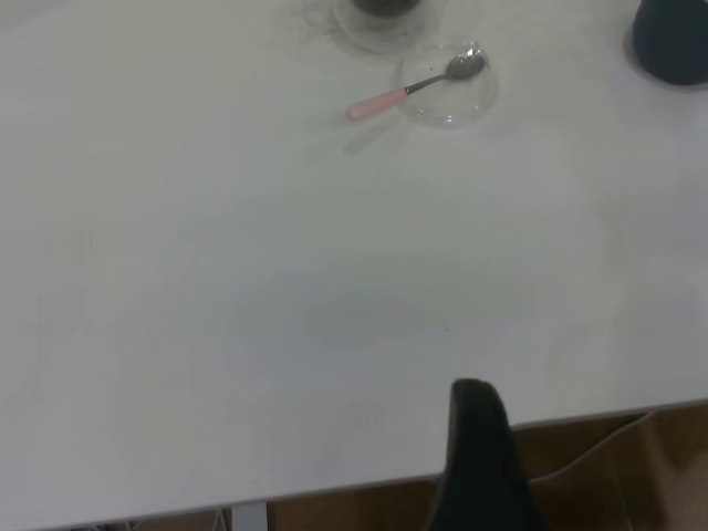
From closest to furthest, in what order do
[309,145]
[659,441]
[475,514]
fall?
[475,514], [309,145], [659,441]

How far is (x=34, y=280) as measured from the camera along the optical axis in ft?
1.72

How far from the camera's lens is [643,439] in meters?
1.38

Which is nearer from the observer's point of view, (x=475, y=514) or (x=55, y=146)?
(x=475, y=514)

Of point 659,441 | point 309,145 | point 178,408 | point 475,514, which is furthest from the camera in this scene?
point 659,441

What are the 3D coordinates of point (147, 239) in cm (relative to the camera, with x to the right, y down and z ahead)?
(-16.8, -2.7, 53.6)

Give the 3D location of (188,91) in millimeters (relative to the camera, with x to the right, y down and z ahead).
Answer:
(-151, -159, 596)

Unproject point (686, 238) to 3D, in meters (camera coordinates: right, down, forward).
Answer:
(0.247, -0.027, 0.520)

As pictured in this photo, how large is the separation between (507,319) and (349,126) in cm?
21.1

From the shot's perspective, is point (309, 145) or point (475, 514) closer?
point (475, 514)

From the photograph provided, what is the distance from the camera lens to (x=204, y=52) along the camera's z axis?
613 millimetres

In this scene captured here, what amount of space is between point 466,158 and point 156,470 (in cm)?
33.4

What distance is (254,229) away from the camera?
53.6cm

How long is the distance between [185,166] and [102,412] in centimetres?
20.7

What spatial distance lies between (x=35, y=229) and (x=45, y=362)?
114mm

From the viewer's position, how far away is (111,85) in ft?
1.97

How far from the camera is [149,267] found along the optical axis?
1.723ft

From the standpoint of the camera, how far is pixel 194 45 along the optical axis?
617 mm

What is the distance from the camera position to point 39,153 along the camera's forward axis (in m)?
0.57

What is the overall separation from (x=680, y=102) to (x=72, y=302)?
515mm

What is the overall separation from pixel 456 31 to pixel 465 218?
0.19 metres

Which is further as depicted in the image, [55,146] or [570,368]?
[55,146]

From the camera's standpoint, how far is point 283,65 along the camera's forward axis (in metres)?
0.60
